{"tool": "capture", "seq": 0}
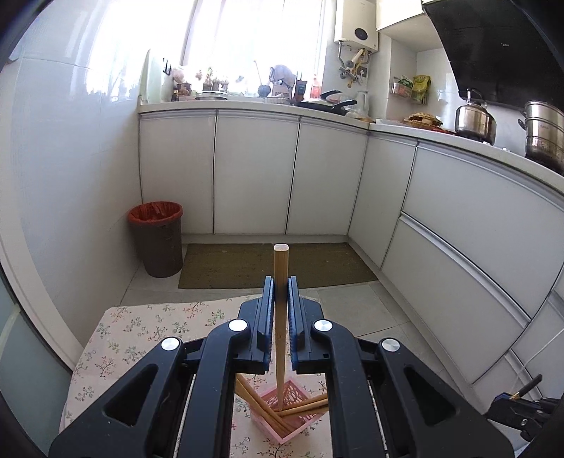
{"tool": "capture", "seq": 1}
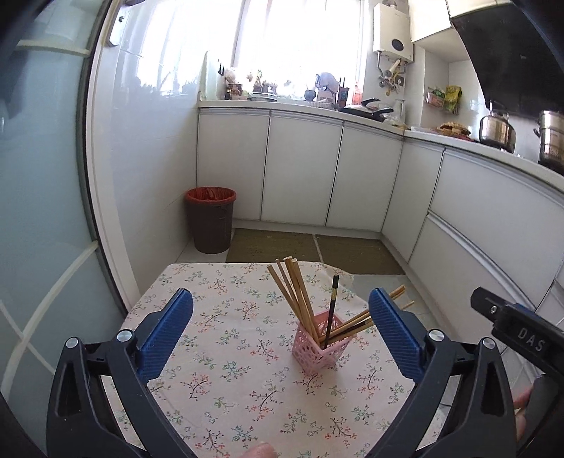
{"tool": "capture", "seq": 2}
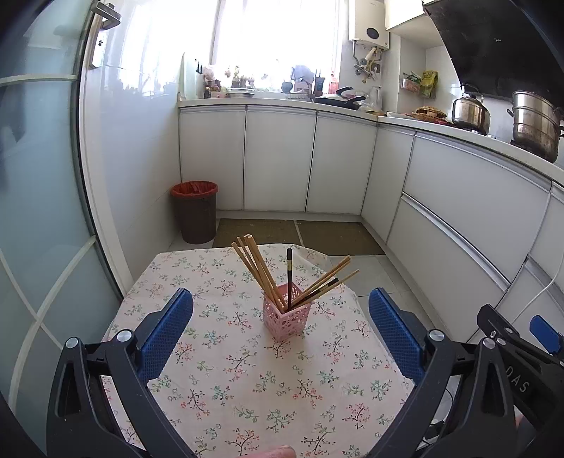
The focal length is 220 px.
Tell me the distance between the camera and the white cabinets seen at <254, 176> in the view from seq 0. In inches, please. 40.7 inches.
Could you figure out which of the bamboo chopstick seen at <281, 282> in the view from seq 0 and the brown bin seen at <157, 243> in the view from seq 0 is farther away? The brown bin.
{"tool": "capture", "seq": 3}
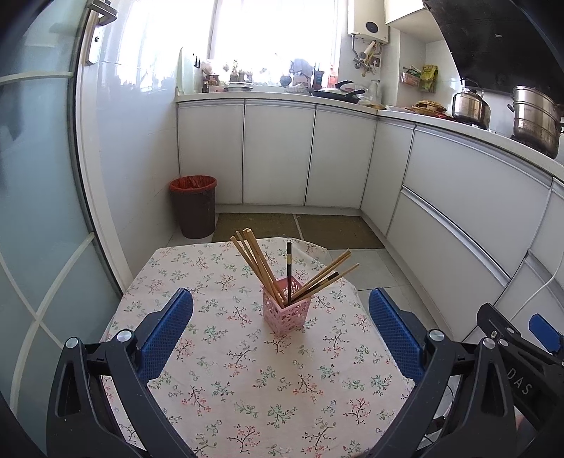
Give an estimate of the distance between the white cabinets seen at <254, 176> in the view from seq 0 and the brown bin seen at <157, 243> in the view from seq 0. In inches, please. 21.6 inches.
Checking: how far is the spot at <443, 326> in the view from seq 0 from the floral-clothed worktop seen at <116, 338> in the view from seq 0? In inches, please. 38.5 inches.
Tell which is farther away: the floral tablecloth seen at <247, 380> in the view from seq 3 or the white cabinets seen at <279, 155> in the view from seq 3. The white cabinets.
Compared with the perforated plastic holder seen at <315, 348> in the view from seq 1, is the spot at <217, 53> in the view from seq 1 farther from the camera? Yes.
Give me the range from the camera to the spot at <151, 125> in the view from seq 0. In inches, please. 31.4 inches.
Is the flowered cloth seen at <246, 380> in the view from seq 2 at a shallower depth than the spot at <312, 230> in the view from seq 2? Yes.
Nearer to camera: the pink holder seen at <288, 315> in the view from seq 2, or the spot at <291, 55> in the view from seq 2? The pink holder seen at <288, 315> in the view from seq 2.
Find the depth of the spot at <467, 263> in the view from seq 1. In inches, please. 23.5 inches.
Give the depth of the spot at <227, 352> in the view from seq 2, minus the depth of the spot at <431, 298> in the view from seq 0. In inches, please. -11.0 inches.
